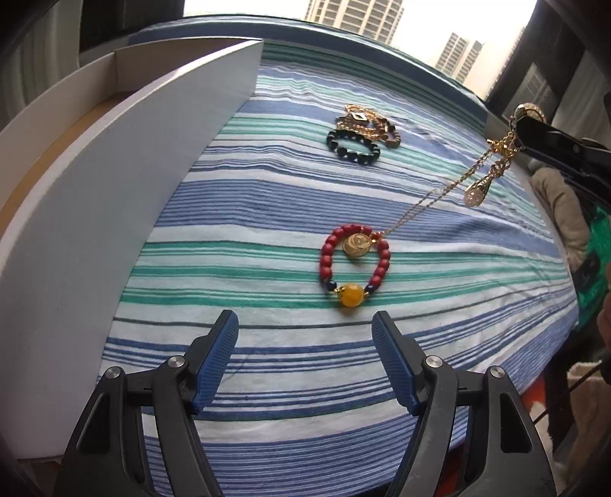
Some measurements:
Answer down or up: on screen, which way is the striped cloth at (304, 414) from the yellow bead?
down
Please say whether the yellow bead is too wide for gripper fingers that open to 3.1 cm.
no
